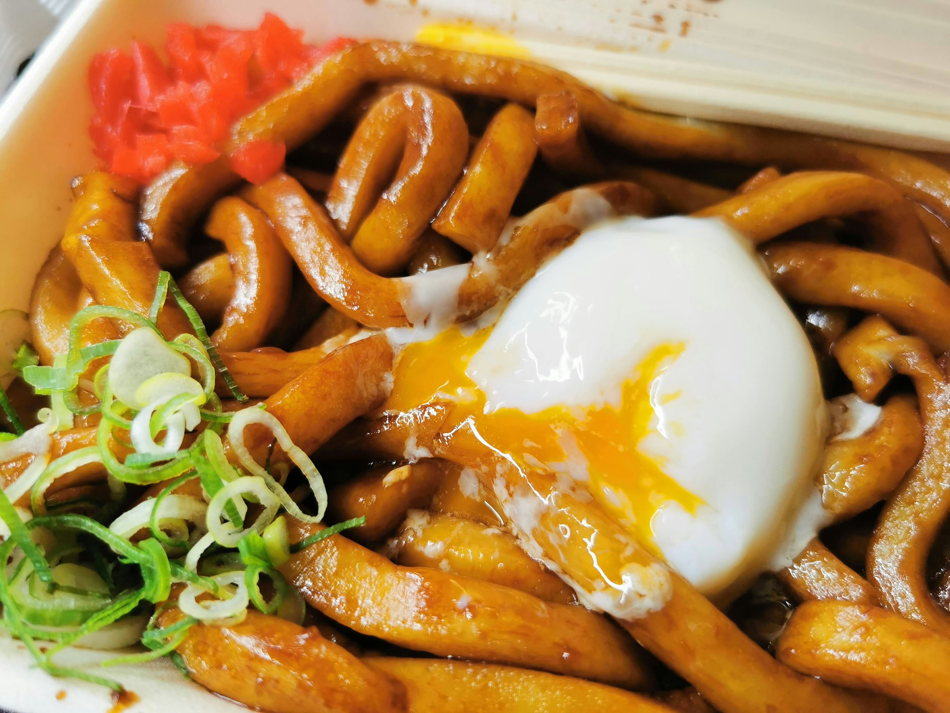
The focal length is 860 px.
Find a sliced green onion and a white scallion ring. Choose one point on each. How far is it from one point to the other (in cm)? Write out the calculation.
Sliced green onion: pixel (205, 340), depth ≈ 11.2 cm
White scallion ring: pixel (291, 453), depth ≈ 10.6 cm
Gap in the image plane ≈ 1.9 cm
Depth gap = 11.2 - 10.6 = 0.6 cm
Distance = √(gap in the image plane² + depth gap²) = √(1.9² + 0.6²) = 2.0 cm
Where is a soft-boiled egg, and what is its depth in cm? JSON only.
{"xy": [646, 392], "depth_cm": 11.2}
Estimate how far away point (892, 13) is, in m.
0.126
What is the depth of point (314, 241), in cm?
12.1
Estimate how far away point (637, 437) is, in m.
0.110
